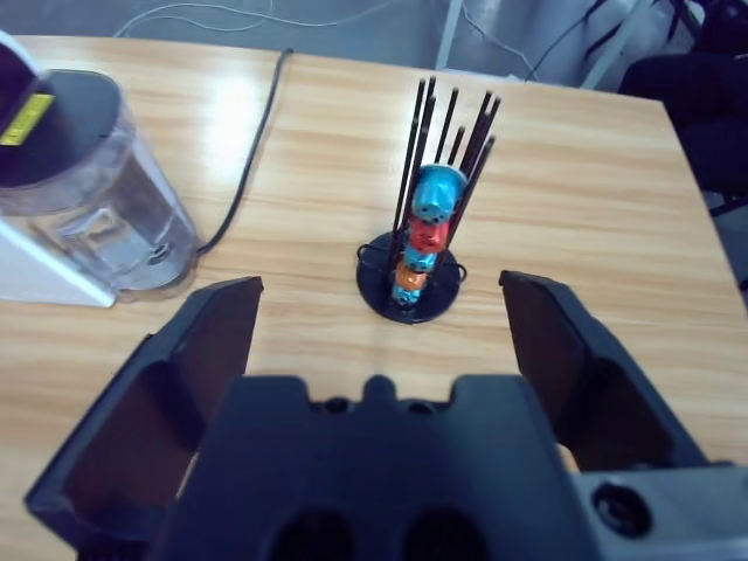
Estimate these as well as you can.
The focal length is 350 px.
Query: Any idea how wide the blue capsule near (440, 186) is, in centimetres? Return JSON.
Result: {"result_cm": 2.5}
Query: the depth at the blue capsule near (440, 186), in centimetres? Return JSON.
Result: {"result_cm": 20.5}
